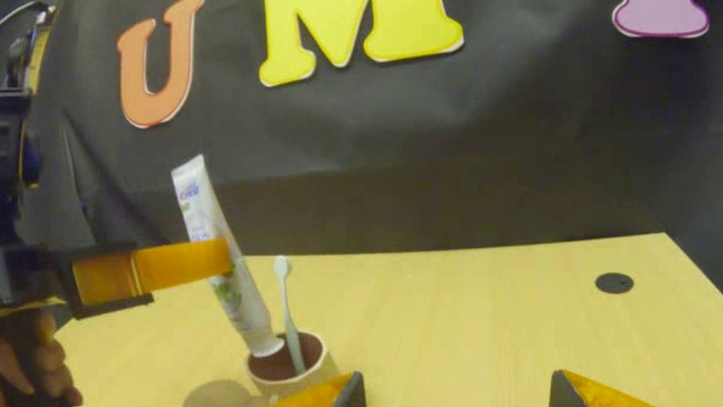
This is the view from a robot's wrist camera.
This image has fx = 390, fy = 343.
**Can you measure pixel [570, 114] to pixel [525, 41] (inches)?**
5.3 inches

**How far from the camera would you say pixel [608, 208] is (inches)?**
19.8 inches

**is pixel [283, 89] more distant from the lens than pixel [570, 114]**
yes

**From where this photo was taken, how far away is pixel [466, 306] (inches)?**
17.9 inches

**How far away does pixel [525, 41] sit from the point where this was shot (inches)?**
17.5 inches

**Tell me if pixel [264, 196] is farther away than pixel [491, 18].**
yes

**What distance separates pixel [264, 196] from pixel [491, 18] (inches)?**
20.0 inches

